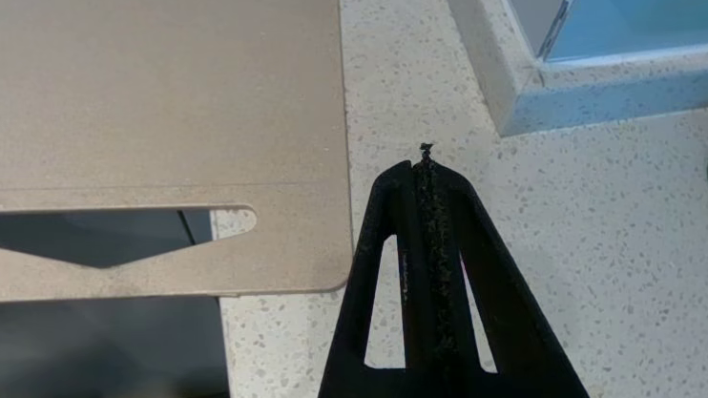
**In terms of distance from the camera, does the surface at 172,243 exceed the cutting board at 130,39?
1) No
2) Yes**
1) No

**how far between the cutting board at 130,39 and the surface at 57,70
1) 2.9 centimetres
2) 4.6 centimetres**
2) 4.6 centimetres

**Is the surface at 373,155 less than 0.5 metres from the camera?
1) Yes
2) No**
1) Yes

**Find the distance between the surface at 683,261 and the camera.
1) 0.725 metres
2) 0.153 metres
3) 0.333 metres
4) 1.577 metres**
3) 0.333 metres

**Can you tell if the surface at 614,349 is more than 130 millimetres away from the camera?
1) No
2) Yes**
2) Yes

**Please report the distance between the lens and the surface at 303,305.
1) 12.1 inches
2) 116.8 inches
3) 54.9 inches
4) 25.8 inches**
1) 12.1 inches

